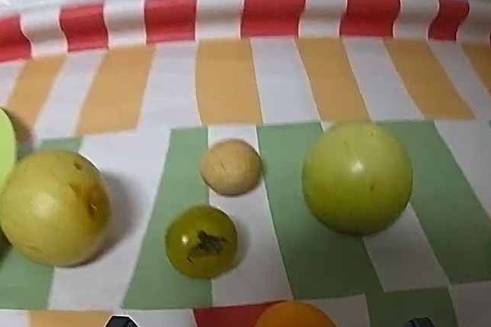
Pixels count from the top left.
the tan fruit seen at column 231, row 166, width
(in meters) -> 0.030
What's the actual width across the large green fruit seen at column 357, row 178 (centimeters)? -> 4.8
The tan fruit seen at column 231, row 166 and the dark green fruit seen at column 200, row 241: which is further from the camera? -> tan fruit
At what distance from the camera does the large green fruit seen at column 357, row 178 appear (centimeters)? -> 18.9
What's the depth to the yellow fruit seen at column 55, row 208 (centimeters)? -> 16.8
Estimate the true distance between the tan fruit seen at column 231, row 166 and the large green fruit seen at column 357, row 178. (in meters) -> 0.059
